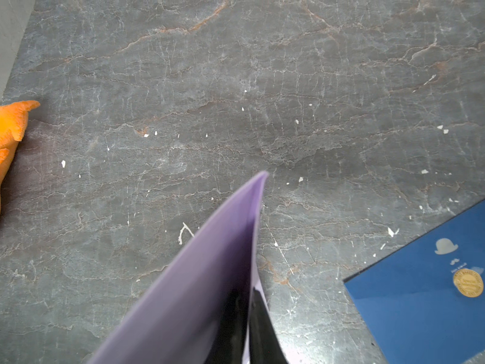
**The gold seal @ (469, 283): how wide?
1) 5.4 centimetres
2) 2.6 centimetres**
2

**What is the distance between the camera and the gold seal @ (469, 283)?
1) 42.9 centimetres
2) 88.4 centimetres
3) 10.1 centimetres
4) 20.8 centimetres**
4

